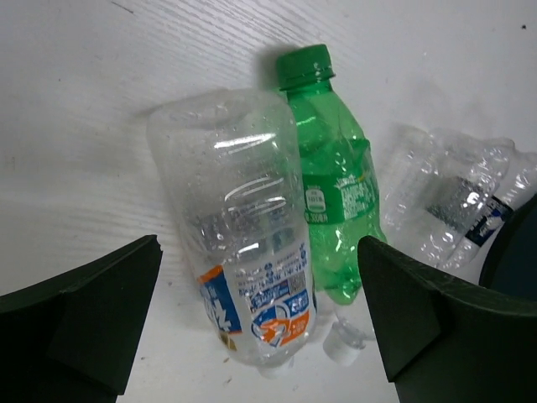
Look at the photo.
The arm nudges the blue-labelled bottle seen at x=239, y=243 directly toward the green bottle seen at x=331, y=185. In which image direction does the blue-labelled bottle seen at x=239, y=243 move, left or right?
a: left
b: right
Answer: b
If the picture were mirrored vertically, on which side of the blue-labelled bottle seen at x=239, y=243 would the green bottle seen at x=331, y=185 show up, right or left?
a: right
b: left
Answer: a
